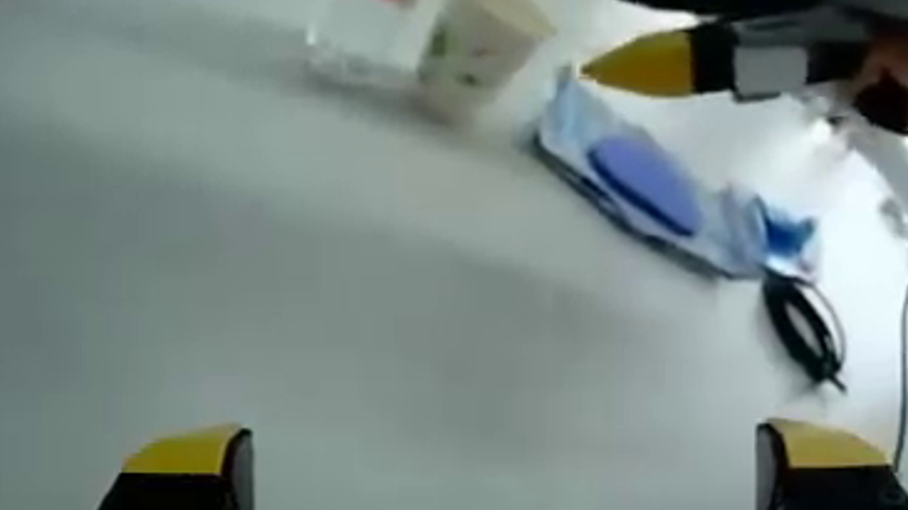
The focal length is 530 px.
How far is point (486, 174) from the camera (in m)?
0.32
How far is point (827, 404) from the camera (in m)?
0.36
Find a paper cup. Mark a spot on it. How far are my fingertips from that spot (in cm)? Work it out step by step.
Where the fingertips would meet: at (478, 413), depth ≈ 12.4 cm
Paper cup: at (491, 28), depth ≈ 28.4 cm
Forward = object depth - fingertip depth = 28.4 - 12.4 = 16.0 cm
Right of the fingertips ≈ 0.4 cm
Down from the fingertips ≈ -15.3 cm
Distance = √(forward² + right² + down²) = √(16.0² + 0.4² + (-15.3)²) = 22.1 cm
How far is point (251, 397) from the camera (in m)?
0.16
